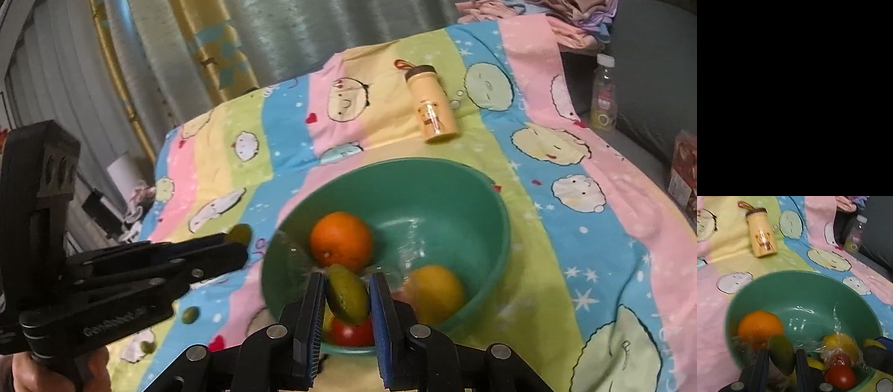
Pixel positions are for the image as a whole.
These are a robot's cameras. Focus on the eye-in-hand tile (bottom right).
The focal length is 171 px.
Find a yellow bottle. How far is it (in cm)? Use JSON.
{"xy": [762, 233], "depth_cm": 42.8}
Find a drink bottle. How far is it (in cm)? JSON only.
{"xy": [855, 233], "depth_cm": 57.7}
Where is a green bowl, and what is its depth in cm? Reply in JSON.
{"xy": [805, 296], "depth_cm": 30.0}
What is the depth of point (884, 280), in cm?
49.5
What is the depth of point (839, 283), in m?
0.27
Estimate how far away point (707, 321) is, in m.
0.29
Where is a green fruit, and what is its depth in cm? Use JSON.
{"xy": [782, 356], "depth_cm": 11.5}
